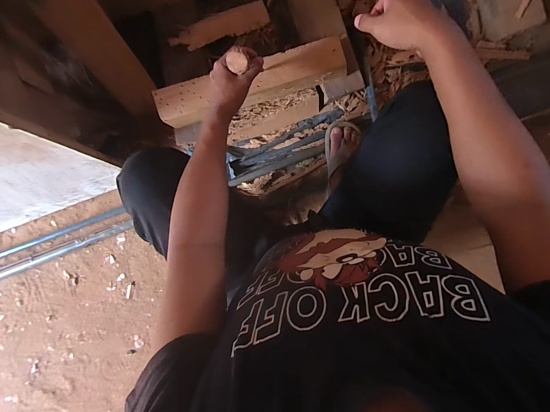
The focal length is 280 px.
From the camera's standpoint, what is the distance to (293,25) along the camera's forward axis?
0.808 metres

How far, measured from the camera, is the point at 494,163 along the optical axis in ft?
1.070

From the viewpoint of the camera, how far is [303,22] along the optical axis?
78.5 centimetres

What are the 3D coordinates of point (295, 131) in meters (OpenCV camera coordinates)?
(0.062, -0.227, 0.837)

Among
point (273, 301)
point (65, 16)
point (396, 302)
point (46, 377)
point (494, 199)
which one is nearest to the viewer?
point (396, 302)

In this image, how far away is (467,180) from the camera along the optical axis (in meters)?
0.358

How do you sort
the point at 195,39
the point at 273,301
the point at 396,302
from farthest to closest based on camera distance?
1. the point at 195,39
2. the point at 273,301
3. the point at 396,302

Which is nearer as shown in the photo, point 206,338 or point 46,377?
point 206,338

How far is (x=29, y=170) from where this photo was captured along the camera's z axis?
2.057 ft

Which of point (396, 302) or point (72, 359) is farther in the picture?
point (72, 359)

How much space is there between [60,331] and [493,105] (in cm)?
123.8

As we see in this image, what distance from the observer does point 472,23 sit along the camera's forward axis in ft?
2.624

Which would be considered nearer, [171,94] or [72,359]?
[171,94]

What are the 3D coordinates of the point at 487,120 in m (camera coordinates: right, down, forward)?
(0.251, -0.101, 0.327)

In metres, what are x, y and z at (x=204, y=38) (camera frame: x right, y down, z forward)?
(-0.192, -0.455, 0.746)

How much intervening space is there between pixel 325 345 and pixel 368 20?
0.430 m

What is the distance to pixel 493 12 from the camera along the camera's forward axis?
76.5cm

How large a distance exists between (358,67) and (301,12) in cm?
22.5

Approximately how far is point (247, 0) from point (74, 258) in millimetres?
983

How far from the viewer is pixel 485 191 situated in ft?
1.112

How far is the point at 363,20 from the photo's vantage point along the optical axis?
0.408 m

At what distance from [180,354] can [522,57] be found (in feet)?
3.629

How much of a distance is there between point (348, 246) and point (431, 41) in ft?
0.887
